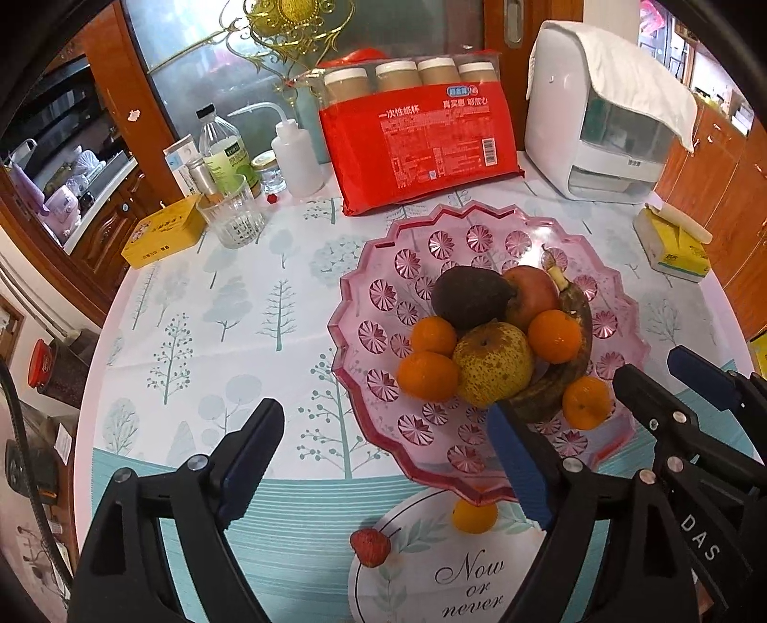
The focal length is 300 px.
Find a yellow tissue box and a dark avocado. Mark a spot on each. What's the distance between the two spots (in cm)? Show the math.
Yellow tissue box: at (171, 230), depth ≈ 38.2 cm
Dark avocado: at (470, 297), depth ≈ 22.8 cm
Gap across the image ≈ 44.2 cm
Depth gap = 38.2 − 22.8 = 15.4 cm
Total distance = √(gap across the image² + depth gap²) = √(44.2² + 15.4²) = 46.8 cm
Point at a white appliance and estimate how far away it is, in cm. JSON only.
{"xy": [598, 150], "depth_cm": 27.1}
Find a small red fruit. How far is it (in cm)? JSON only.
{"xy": [371, 546], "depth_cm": 17.2}
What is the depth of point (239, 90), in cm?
35.7
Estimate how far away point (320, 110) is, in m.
0.283
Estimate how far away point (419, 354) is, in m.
0.210
